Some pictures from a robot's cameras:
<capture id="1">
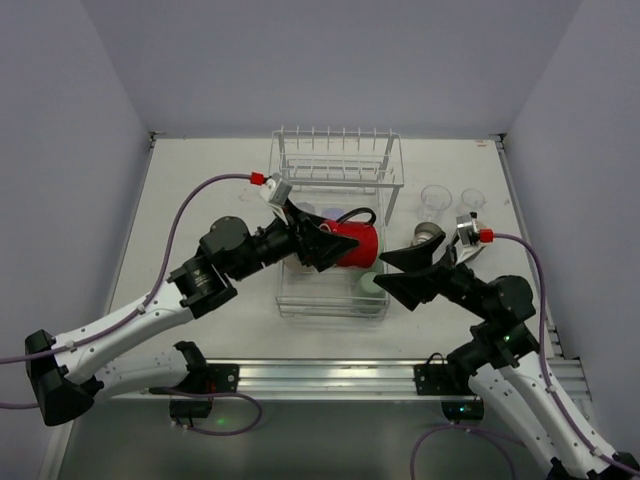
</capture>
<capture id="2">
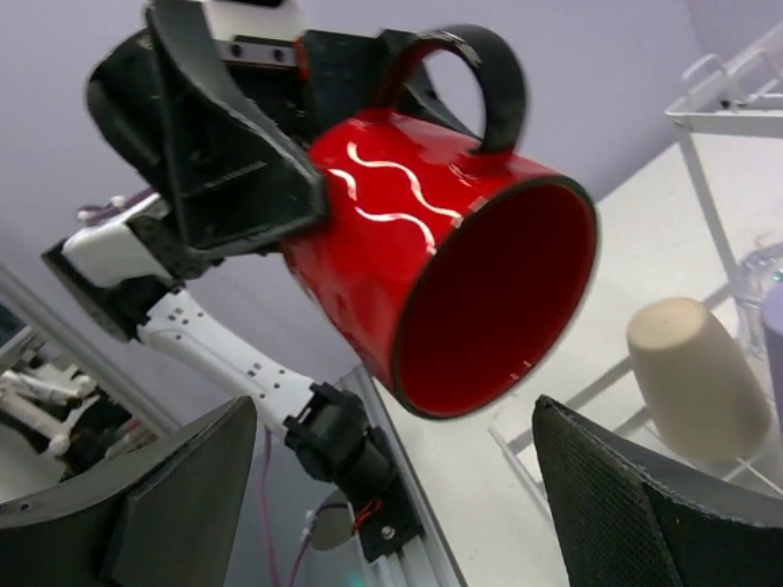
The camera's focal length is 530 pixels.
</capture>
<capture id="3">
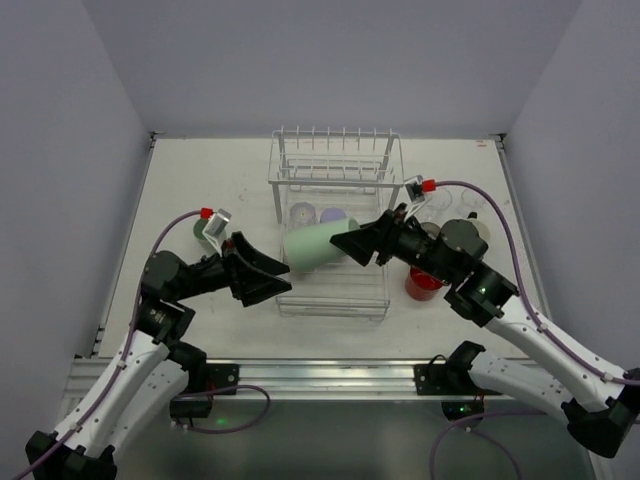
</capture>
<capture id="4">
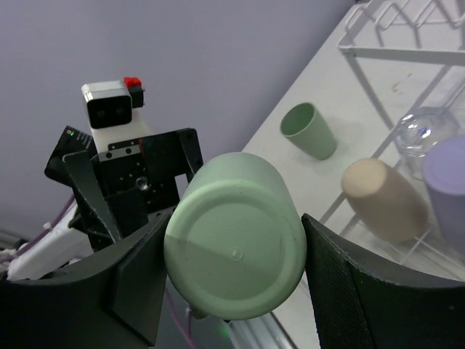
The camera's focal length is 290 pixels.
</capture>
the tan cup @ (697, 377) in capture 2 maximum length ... 12.6 centimetres
